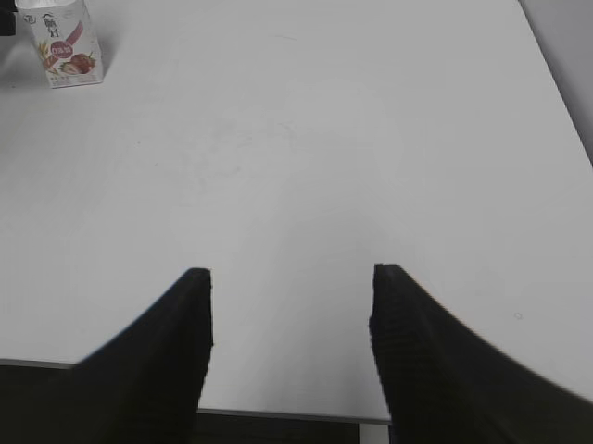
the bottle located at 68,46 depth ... 0.441m.
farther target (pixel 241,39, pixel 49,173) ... Pixel 241,39.
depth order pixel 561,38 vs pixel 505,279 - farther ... Pixel 561,38.
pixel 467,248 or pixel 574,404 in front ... Pixel 574,404.
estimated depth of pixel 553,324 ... 0.356m.
